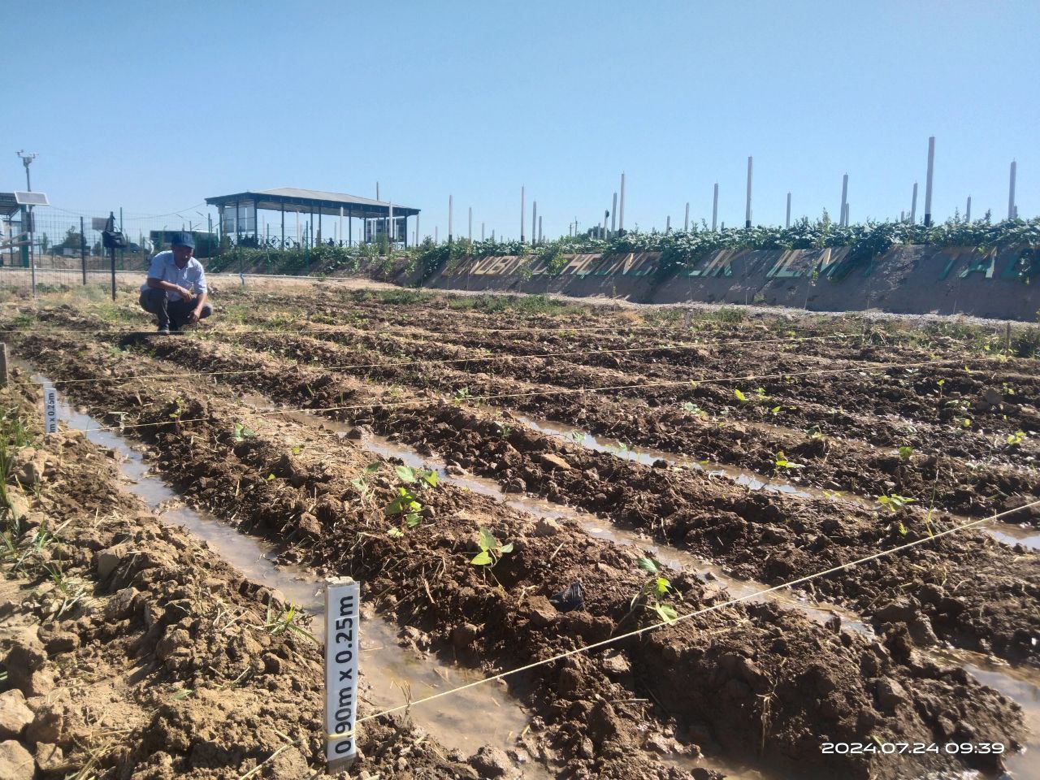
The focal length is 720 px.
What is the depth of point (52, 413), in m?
5.35
